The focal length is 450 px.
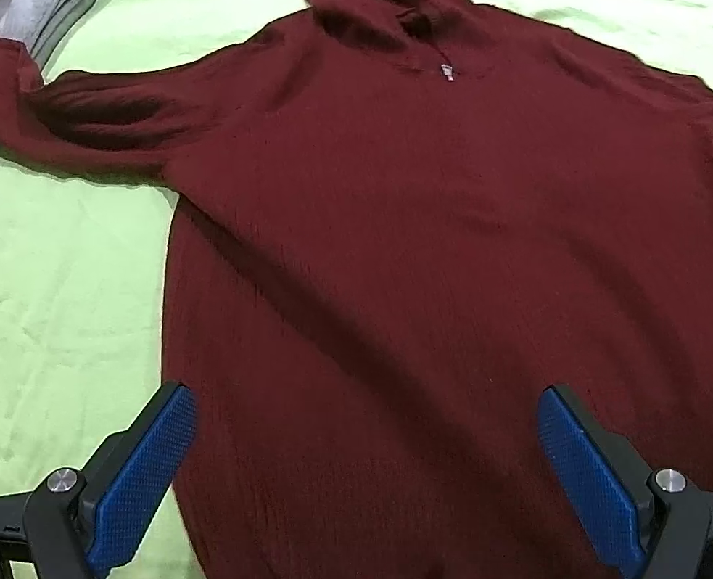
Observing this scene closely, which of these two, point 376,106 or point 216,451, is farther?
point 376,106

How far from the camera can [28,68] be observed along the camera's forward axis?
352mm

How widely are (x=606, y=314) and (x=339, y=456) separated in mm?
177

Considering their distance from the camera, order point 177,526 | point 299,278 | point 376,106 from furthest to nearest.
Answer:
point 376,106, point 299,278, point 177,526

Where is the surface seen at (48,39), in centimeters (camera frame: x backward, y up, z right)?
(-41.1, 31.5, -40.5)

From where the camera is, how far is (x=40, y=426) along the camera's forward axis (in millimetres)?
210

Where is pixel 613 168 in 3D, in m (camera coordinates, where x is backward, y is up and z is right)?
(-0.314, 0.096, 0.211)

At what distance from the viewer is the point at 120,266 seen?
274mm

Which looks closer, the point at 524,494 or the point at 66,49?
the point at 524,494

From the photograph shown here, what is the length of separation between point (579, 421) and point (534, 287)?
182 mm

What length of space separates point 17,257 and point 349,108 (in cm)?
30.2

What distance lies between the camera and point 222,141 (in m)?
0.33

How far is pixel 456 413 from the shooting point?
0.715 ft

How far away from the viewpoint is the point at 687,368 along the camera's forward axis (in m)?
0.21

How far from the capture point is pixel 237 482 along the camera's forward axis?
0.663ft

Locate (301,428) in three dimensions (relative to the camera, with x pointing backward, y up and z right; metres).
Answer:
(-0.218, -0.070, -0.028)

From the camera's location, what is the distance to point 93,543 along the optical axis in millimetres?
61

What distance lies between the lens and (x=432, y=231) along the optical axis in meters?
0.28

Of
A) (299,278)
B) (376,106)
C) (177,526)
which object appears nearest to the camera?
(177,526)

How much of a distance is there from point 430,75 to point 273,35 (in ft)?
0.55

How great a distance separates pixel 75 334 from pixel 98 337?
0.02 metres

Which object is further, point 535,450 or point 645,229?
point 645,229

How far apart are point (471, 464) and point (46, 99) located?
17.63 inches
